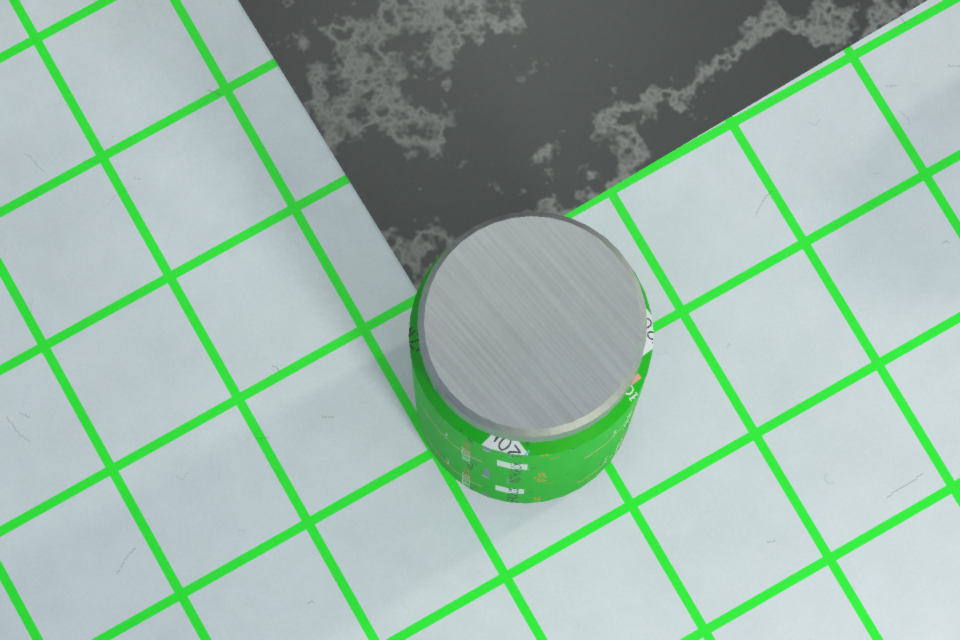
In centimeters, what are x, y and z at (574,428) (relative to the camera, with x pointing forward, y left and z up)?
(85.6, -2.8, -3.3)

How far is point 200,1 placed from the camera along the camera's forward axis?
1.02m

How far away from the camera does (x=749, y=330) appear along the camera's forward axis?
1.00m

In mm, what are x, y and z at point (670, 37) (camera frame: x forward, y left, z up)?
(1022, -69, 102)

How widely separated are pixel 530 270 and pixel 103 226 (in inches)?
8.20

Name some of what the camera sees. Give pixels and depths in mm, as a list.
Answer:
- jar [528, 355]: 859 mm

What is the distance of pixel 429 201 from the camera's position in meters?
1.01

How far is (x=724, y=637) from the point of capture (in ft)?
3.22

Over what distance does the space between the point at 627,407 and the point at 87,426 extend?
218 mm

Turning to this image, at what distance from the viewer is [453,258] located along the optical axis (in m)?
0.86

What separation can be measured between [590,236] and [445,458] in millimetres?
126

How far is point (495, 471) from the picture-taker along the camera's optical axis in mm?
918

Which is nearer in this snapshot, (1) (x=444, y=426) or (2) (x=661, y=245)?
(1) (x=444, y=426)

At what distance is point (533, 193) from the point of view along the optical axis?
1011 millimetres

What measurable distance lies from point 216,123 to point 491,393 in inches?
8.21

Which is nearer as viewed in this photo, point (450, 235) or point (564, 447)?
point (564, 447)

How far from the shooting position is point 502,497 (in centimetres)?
97.5
